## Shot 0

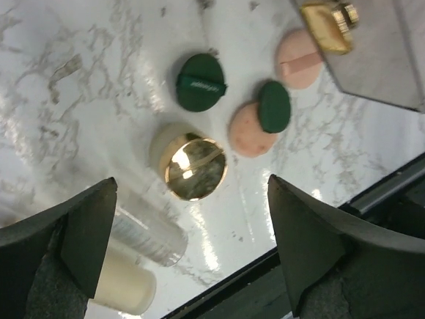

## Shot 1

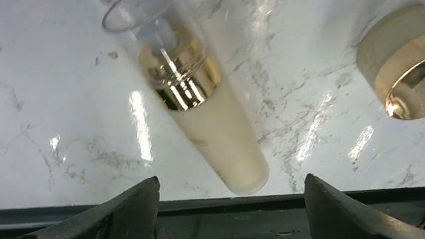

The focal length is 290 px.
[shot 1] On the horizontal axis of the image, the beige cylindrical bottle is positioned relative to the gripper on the right.
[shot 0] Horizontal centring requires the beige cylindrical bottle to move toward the right.
